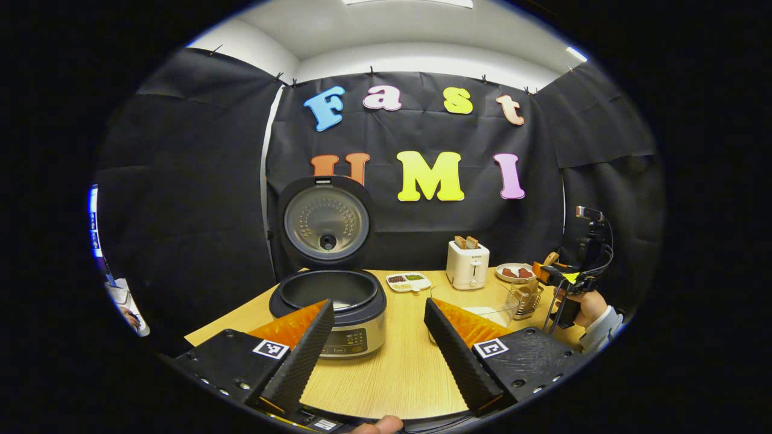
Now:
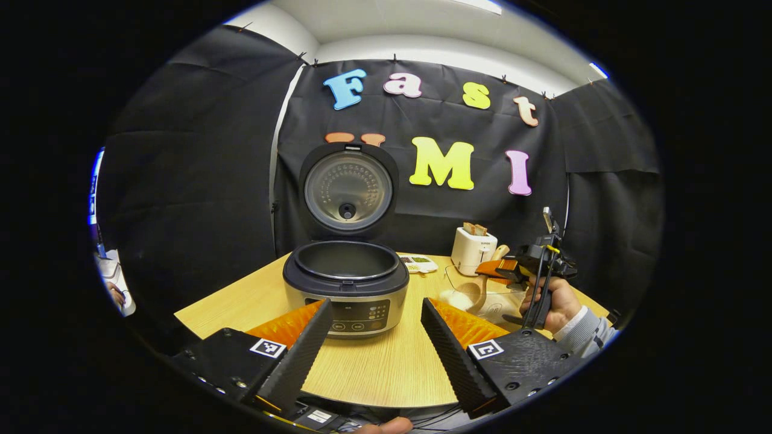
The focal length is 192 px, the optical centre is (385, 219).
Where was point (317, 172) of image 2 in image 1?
[294, 206]
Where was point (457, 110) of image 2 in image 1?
[440, 118]
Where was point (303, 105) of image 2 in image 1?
[286, 129]
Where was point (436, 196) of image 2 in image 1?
[427, 210]
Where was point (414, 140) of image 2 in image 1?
[398, 155]
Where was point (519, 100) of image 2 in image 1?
[502, 100]
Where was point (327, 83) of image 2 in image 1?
[307, 104]
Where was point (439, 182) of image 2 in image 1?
[428, 196]
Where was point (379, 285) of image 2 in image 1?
[355, 315]
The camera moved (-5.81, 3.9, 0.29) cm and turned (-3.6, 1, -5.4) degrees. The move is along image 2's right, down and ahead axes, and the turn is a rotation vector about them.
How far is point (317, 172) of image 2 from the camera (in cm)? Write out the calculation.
In image 1: (294, 206)
Lens distortion: too large to triangulate
Estimated depth ≈ 37.7 cm
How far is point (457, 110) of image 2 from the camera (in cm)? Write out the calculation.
In image 1: (440, 118)
Lens distortion: too large to triangulate
Estimated depth ≈ 82.5 cm
